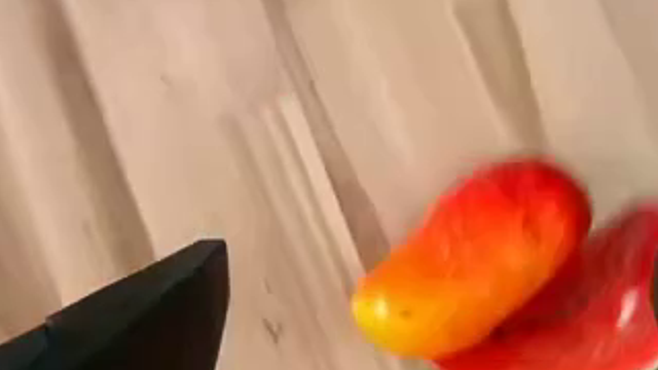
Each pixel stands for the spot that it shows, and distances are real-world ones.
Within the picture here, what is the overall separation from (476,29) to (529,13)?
0.106 feet

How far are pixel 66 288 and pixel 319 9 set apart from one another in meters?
0.178

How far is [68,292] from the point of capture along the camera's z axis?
31.5 centimetres

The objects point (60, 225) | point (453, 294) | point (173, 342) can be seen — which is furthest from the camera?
point (60, 225)

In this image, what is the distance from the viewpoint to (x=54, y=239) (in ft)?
1.039

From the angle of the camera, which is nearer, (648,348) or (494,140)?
(648,348)

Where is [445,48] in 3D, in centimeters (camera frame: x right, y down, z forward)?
(6.1, -7.1, 34.0)

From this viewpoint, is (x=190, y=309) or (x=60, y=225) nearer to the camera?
(x=190, y=309)

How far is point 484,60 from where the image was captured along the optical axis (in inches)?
13.43

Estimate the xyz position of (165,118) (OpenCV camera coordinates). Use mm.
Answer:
(-77, -32, 326)

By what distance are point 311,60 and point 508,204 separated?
12.2 centimetres

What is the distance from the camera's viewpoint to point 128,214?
320 millimetres

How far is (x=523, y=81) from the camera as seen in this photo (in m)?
0.342

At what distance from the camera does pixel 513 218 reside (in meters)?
0.282

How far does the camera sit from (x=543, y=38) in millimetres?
345

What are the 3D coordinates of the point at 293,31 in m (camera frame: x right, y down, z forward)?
(-0.017, -0.077, 0.334)

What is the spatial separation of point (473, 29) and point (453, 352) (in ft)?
0.541

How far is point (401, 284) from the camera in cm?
28.1

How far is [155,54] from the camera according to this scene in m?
0.328

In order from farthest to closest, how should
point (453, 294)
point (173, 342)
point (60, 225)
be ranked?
point (60, 225), point (453, 294), point (173, 342)

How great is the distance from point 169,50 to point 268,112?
56mm

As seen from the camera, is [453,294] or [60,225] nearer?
[453,294]
